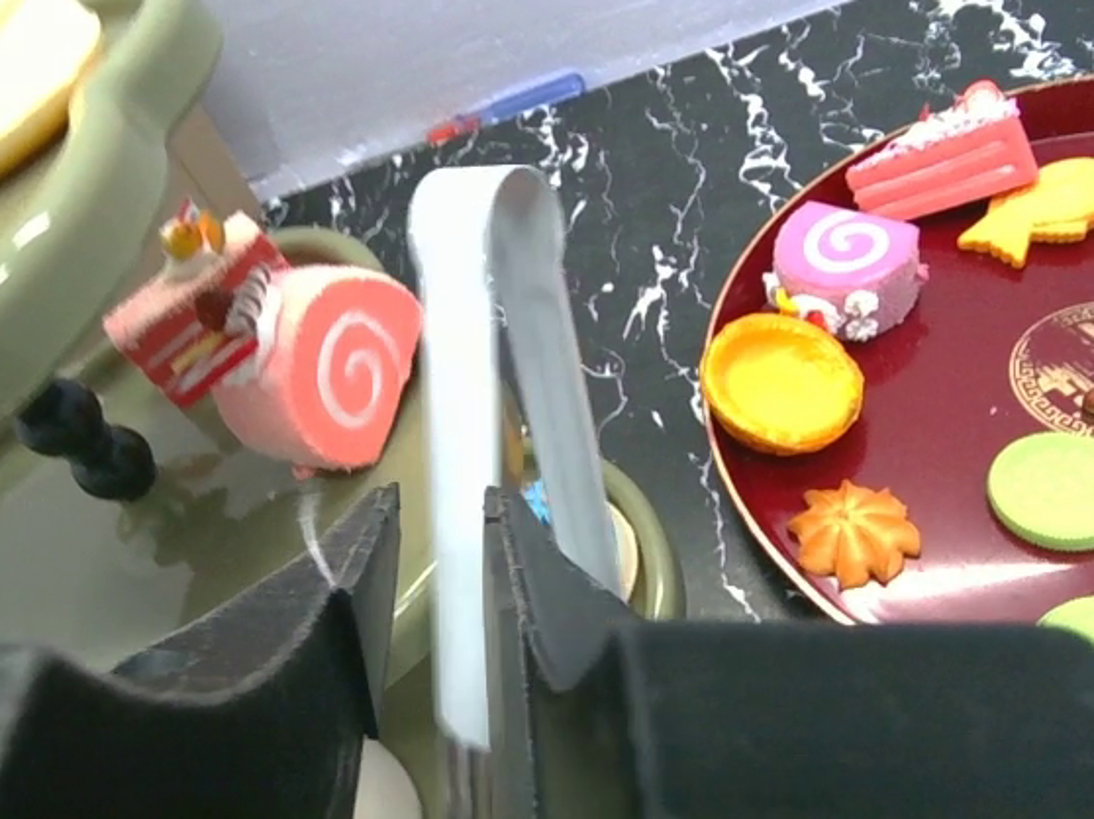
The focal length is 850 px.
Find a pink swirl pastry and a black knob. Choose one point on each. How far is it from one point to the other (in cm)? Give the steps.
Pink swirl pastry: pixel (844, 281), depth ≈ 34.8 cm
Black knob: pixel (65, 430), depth ≈ 23.6 cm
Offset across the image ≈ 27.1 cm
Depth offset = 34.8 - 23.6 = 11.2 cm
Distance = sqrt(offset across the image^2 + depth offset^2) = sqrt(27.1^2 + 11.2^2) = 29.3 cm
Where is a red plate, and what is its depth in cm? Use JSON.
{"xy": [977, 369], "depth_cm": 33.9}
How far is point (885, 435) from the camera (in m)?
0.336
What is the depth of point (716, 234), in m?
0.448
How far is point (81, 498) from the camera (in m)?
0.290
